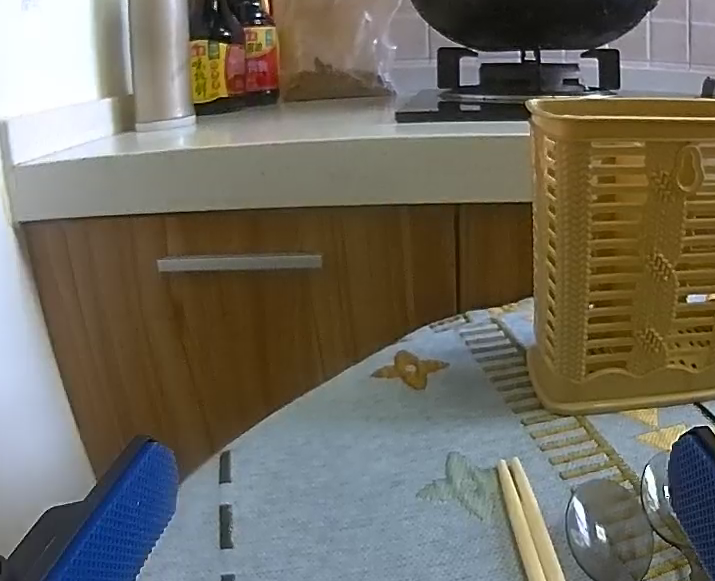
How far does the surface at (x=415, y=462) lie from the point of view of this shot? Answer in millimeters.
Answer:
Approx. 272mm.
does the camera sit more than 200mm from the surface at (x=275, y=242)
Return a boolean.
Answer:
True
The surface at (x=646, y=363) — depth? Answer in millimeters.
Answer:
Approx. 276mm.
What is the distance between the surface at (x=275, y=242) and the surface at (x=646, y=363), measured point to point? Answer in millimeters.
Answer:
Approx. 301mm.
How far into the scene is the surface at (x=360, y=481), counting from the camera? Answer in millimeters.
Answer:
Approx. 263mm.
For this image, determine the depth of the surface at (x=329, y=174). Answer in millimeters.
Answer:
Approx. 447mm.
Which has the lower depth value, the surface at (x=259, y=244) or the surface at (x=606, y=279)?
Answer:
The surface at (x=606, y=279).
